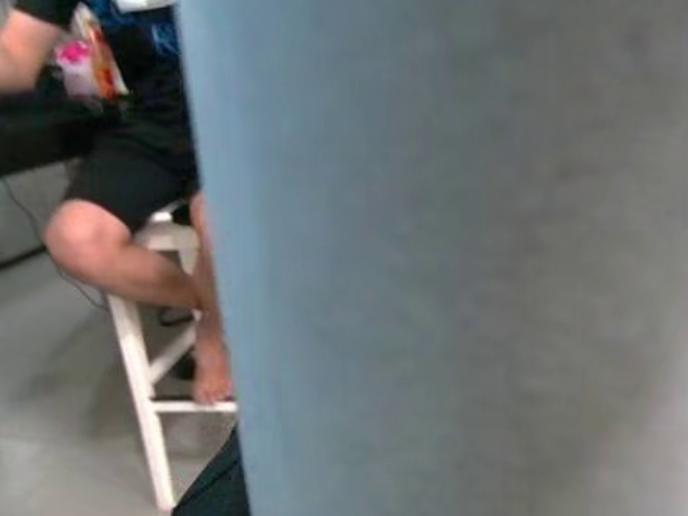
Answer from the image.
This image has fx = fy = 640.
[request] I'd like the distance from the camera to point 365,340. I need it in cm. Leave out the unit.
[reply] 5.6
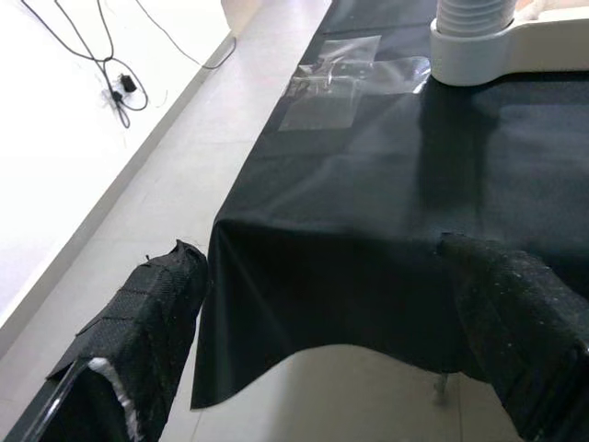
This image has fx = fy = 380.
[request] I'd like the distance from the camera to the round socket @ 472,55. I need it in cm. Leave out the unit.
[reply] 25.6
